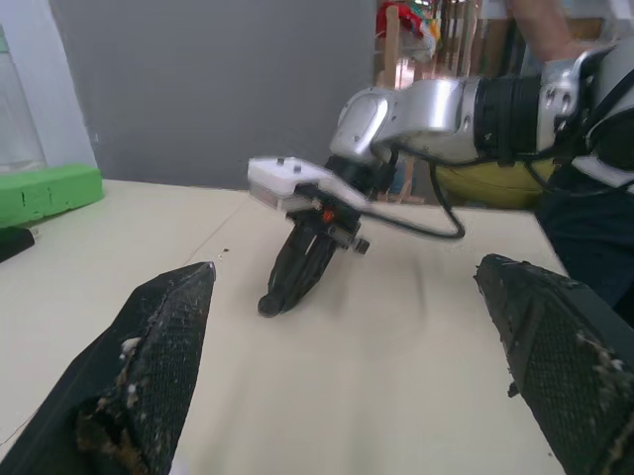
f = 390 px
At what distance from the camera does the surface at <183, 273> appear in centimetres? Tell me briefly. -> Close to 8.6 cm.
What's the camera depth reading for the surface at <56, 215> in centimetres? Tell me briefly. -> Estimated at 56.1 cm.
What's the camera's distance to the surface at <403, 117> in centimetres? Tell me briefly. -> Close to 29.6 cm.
